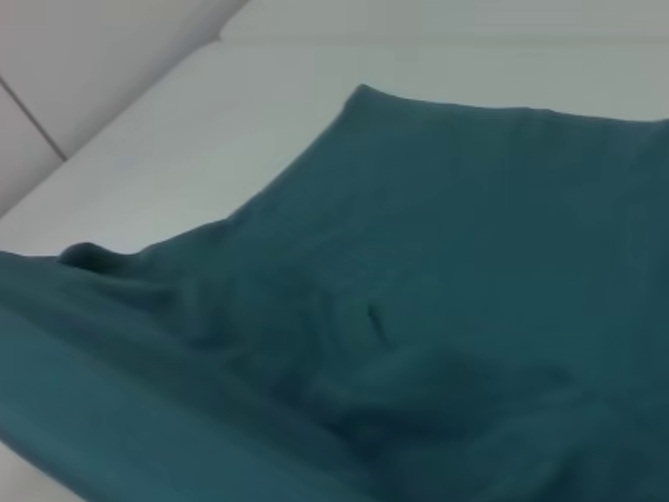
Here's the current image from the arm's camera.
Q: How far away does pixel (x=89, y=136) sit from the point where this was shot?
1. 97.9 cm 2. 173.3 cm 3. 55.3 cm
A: 1. 97.9 cm
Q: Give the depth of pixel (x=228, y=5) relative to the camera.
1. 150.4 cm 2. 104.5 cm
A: 2. 104.5 cm
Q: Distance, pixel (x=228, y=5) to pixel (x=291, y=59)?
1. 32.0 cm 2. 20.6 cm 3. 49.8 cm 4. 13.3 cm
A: 2. 20.6 cm
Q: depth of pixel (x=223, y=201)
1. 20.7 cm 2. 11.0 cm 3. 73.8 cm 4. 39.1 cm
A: 3. 73.8 cm
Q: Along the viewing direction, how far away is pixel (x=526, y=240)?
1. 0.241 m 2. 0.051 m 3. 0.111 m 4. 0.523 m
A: 4. 0.523 m
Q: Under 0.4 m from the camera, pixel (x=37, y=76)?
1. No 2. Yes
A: 1. No
